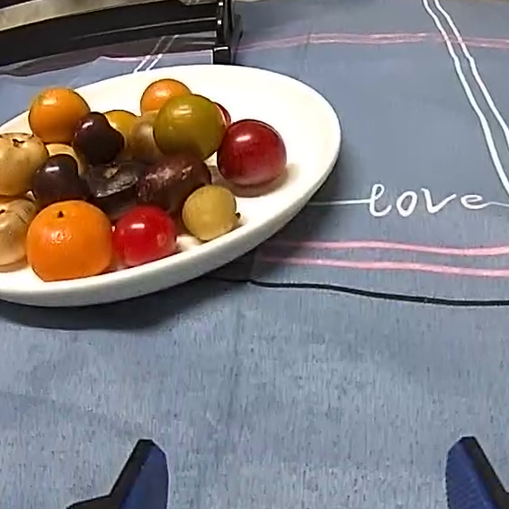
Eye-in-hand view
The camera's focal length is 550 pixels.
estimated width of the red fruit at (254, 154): 36 millimetres
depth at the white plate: 367 millimetres
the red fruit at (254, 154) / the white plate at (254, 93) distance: 108 millimetres
